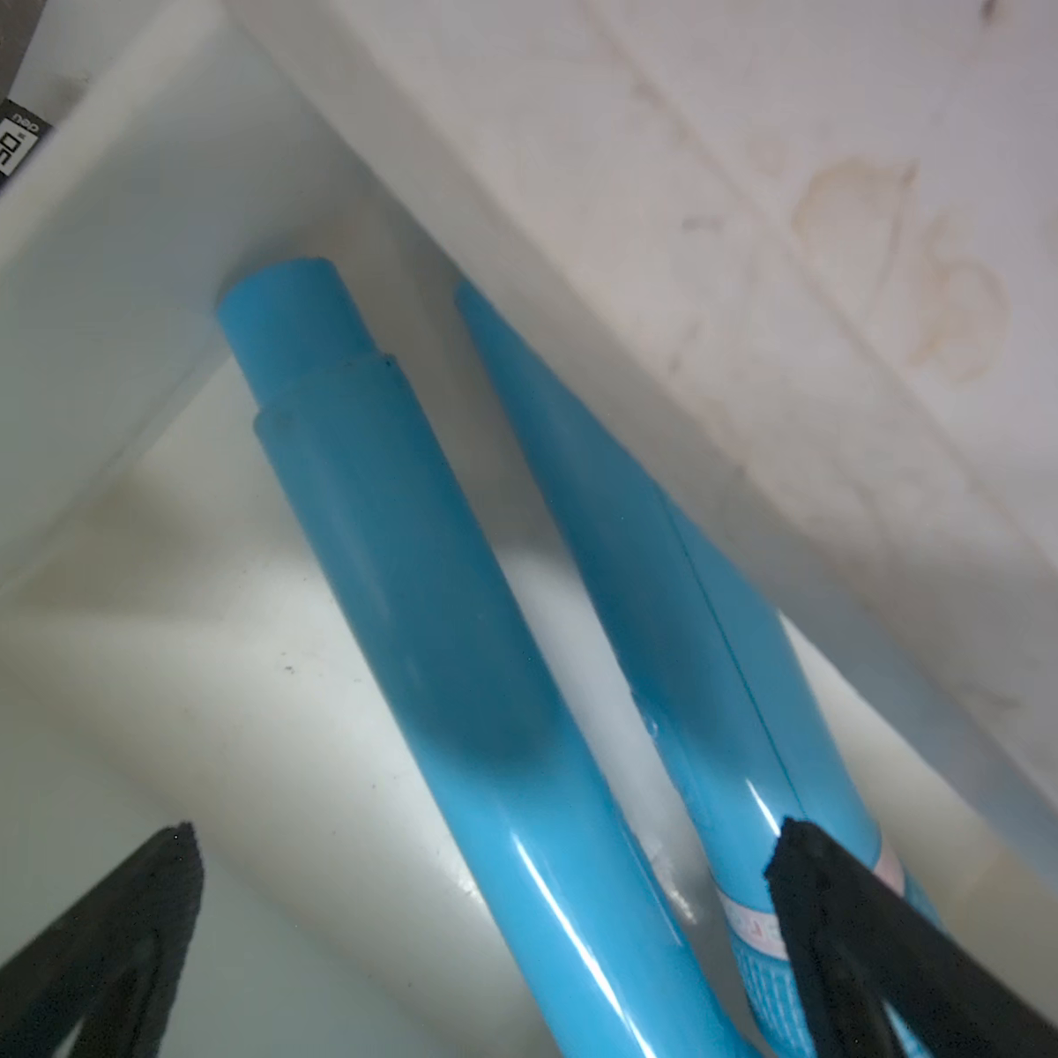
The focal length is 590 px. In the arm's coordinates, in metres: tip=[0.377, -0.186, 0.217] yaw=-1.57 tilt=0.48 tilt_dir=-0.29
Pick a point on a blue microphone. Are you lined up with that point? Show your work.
Blue microphone: pixel (660, 567)
Going straight down, the gripper lands at: (477, 809)
Offset right in the image ≈ 0.033 m
Offset up in the image ≈ 0.042 m
Image right, in the arm's axes = (cos(yaw), sin(yaw)) = (cos(-1.57), sin(-1.57)) = (0.001, -1.000)
Image up, in the arm's axes = (-sin(yaw), cos(yaw)) = (1.000, 0.001)
Move = offset right × image right + offset up × image up = 0.033 × (0.001, -1.000) + 0.042 × (1.000, 0.001) = (0.042, -0.033) m
Goal = tip + move = (0.377, -0.186) + (0.042, -0.033) = (0.419, -0.219) m
Length of the move = √(0.042² + (-0.033)²) = 0.053 m
Lined up (within 0.02 m)? 0.053 ≥ 0.02, so no
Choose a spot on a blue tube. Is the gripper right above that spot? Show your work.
Blue tube: pixel (431, 595)
Going straight down, the gripper lands at: (477, 809)
Offset right in the image ≈ -0.008 m
Offset up in the image ≈ 0.038 m
Image right, in the arm's axes = (cos(yaw), sin(yaw)) = (cos(-1.57), sin(-1.57)) = (0.001, -1.000)
Image up, in the arm's axes = (-sin(yaw), cos(yaw)) = (1.000, 0.001)
Move = offset right × image right + offset up × image up = -0.008 × (0.001, -1.000) + 0.038 × (1.000, 0.001) = (0.038, 0.008) m
Goal = tip + move = (0.377, -0.186) + (0.038, 0.008) = (0.415, -0.178) m
Length of the move = √(0.038² + 0.008²) = 0.039 m
Lined up (within 0.02 m)? 0.039 ≥ 0.02, so no
